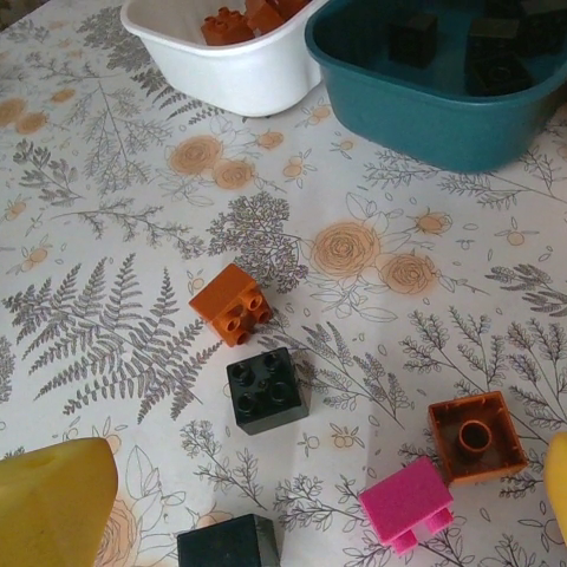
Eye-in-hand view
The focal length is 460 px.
**If I want to set a napkin beside the pink brick at (406, 502) on the side away from the black brick at (266, 390), which side of the pink brick at (406, 502) is that in the image, right or left?**
Right.

**Assuming grippers parked at each side edge of the image and the closer one picks things up, will the right gripper pick up the pink brick at (406, 502)?**
Yes.

**With x growing to the right, is centre_x minus the brown-orange brick at (477, 436)'s x less than zero?**
Yes.

**Knock the black brick at (266, 390) into the brown-orange brick at (477, 436): which way does the brown-orange brick at (477, 436) go on camera, right or left?**
Right.

